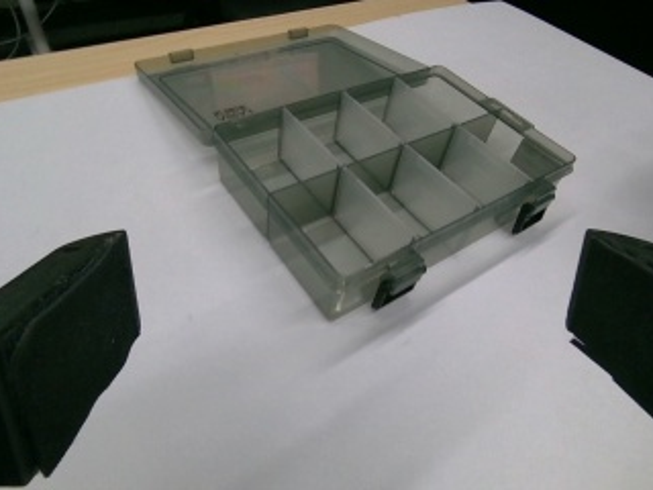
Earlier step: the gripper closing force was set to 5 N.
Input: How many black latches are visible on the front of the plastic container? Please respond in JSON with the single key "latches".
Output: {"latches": 2}
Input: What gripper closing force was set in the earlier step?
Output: 5 N
Input: Can you tell how far pixel (x=621, y=156) is from the camera? No need to be exact.
Output: 15 inches.
Input: Who's closer to the camera, pixel (x=447, y=101) or the box seen at (x=382, y=184)?
Output: The box seen at (x=382, y=184).
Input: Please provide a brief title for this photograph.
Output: Translucent Compartment Organiser on White Surface
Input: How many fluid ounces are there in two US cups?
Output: 16 US fluid ounces
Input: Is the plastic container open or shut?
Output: Open
Input: Pixel (x=503, y=99) vs pixel (x=639, y=329): is the first one nearer the camera? True or false?
Output: False.
Input: In terms of depth, which comes first from the camera: pixel (x=407, y=303) or pixel (x=188, y=388)?
Output: Pixel (x=188, y=388).
